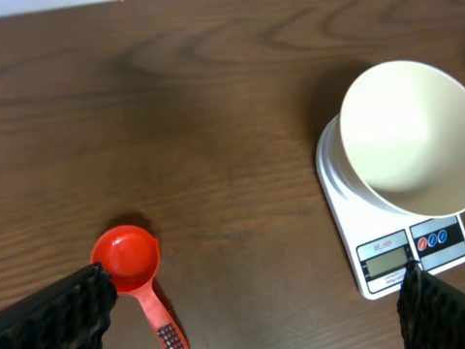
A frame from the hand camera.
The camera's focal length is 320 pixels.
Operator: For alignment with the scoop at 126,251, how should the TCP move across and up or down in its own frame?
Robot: left 5.4 inches and down 5.6 inches
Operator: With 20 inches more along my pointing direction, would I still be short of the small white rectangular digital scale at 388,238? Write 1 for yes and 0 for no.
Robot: 0
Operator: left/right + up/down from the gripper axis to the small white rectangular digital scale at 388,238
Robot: right 5.9 inches and down 6.0 inches
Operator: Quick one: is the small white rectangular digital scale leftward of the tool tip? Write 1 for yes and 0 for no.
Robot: 0
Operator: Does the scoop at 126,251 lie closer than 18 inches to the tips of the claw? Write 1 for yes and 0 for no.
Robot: 1
